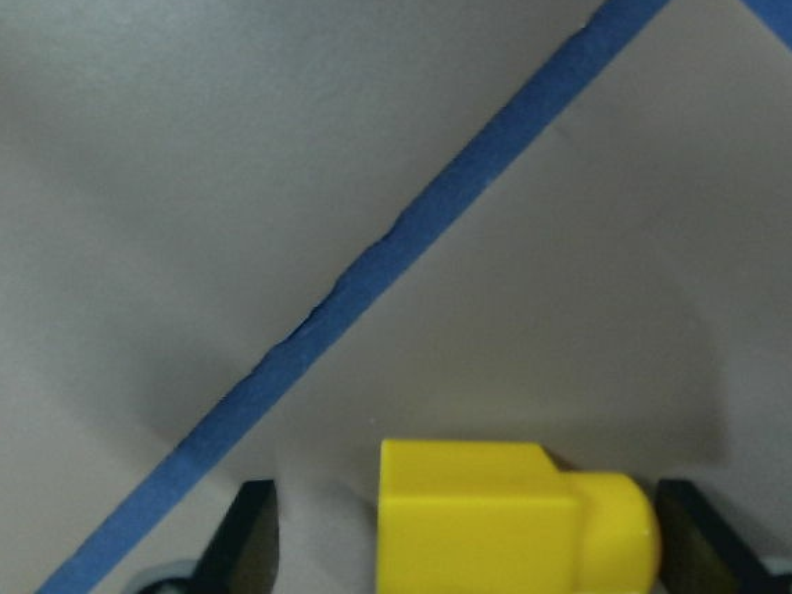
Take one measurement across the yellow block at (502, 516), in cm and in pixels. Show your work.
Real size ≈ 5.7 cm
Edge pixels: (379, 516), (653, 516)
Apparent size = 653 − 379 = 274 px
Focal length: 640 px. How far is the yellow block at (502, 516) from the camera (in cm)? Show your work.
Distance from the camera = focal length × real size / apparent size = 640 × 5.7 / 274 = 13.3 cm
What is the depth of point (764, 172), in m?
0.14
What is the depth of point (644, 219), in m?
0.15
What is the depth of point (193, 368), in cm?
15.9
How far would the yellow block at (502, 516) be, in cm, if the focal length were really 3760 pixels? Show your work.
Distance from the camera = focal length × real size / apparent size = 3760 × 5.7 / 274 = 78.2 cm
